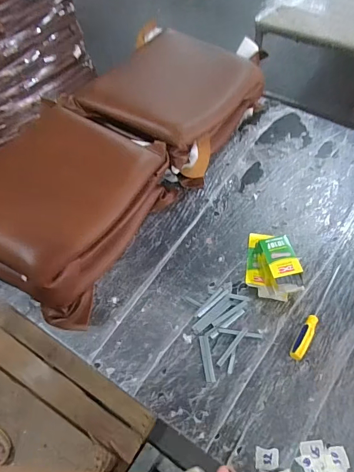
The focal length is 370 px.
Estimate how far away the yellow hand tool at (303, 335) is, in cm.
85.8
